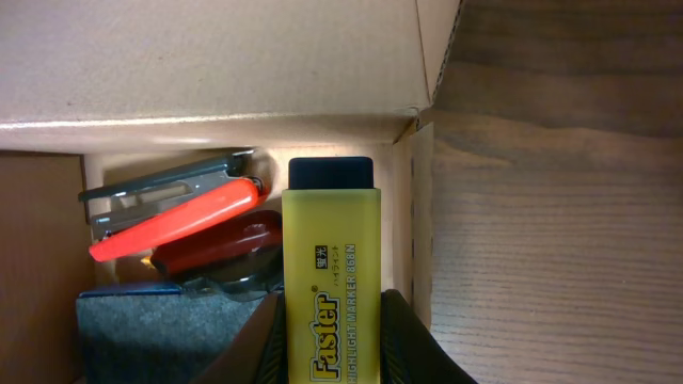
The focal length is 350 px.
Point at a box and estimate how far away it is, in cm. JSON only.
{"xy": [151, 83], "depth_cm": 10.3}
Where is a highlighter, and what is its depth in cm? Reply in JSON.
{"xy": [331, 197], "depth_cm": 8.2}
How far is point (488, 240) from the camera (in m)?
0.186
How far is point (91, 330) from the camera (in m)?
0.180
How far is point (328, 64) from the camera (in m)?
0.097
